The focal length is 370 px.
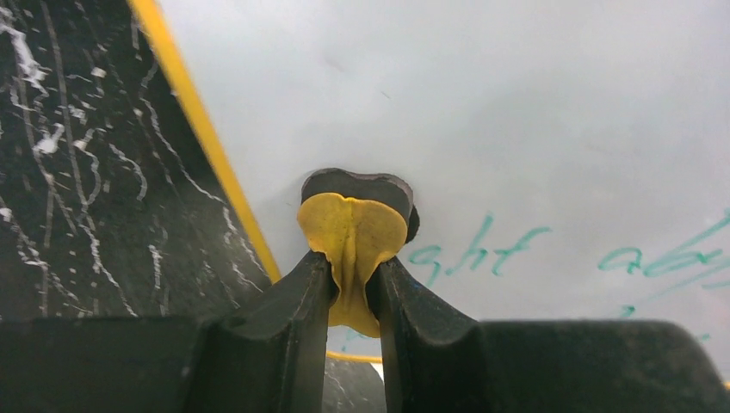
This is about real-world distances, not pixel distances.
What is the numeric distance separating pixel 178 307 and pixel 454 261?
0.579ft

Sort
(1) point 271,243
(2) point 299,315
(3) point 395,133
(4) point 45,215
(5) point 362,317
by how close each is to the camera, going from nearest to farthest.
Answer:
(2) point 299,315 → (3) point 395,133 → (5) point 362,317 → (1) point 271,243 → (4) point 45,215

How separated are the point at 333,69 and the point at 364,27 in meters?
0.013

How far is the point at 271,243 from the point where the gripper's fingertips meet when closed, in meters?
0.034

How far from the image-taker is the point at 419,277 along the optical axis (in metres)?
0.158

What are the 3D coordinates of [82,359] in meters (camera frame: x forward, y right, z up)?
(0.032, -0.024, -0.013)

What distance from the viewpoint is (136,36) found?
247mm

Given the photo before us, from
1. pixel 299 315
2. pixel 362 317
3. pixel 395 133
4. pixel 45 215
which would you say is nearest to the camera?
pixel 299 315

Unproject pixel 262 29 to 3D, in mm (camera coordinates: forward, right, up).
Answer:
(96, -25, 47)

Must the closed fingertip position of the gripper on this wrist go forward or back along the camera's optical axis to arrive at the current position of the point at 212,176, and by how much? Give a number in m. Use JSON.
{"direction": "forward", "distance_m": 0.095}

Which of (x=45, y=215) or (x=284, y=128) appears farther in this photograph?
(x=45, y=215)

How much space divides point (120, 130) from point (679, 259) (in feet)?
0.980

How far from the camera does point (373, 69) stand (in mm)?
99

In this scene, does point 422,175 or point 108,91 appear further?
point 108,91

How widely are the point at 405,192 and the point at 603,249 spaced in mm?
80

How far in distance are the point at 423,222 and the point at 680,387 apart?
10.5cm

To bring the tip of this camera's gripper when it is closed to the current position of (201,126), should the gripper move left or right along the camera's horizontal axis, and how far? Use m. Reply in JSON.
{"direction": "left", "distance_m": 0.047}

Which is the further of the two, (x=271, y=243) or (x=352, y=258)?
(x=271, y=243)

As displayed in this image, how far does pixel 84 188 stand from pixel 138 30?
111 millimetres

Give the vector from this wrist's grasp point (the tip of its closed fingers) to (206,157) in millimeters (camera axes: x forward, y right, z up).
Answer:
(96, -98, 52)

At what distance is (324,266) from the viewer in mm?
124

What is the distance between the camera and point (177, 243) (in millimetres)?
235

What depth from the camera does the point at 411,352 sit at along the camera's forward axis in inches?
2.40

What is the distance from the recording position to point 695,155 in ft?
0.353

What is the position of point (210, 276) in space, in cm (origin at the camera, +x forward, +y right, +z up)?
(23.6, -9.4, -4.2)

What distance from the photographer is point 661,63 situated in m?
0.093

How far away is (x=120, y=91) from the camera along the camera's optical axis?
241 mm
